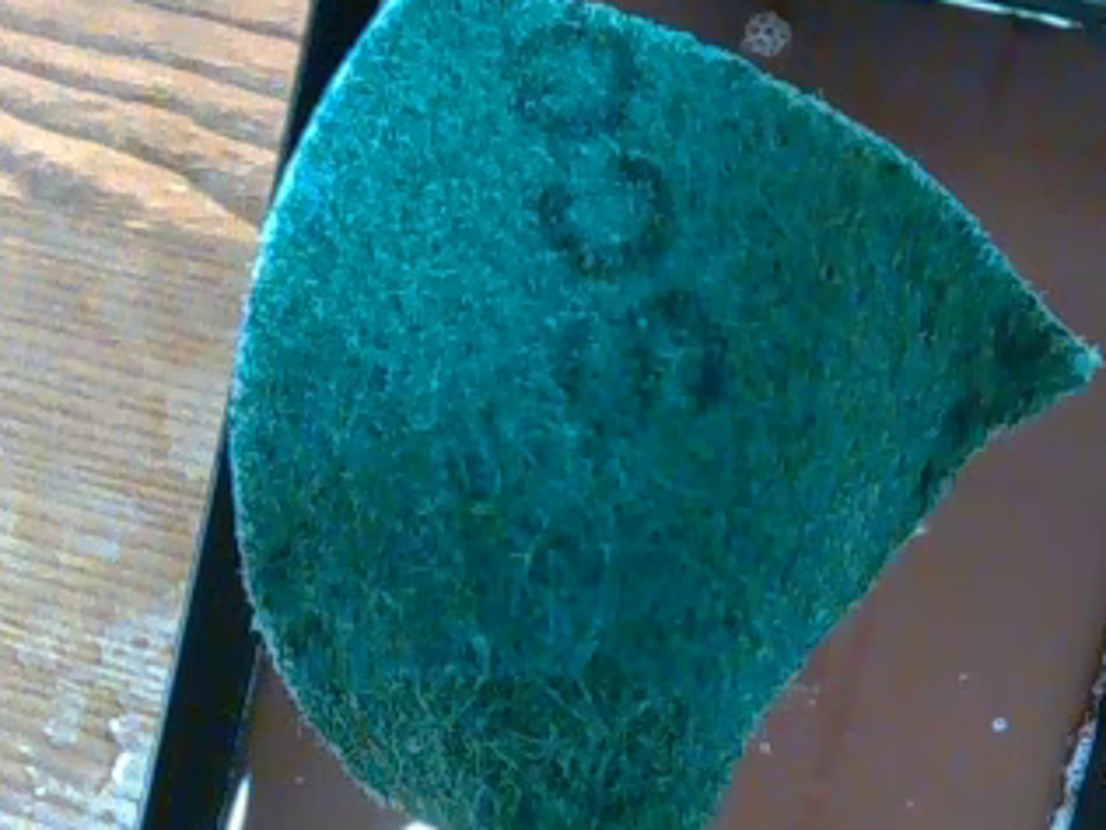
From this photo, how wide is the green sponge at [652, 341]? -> It measures about 4.7 centimeters.
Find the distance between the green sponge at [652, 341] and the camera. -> 7.5 centimeters, roughly.
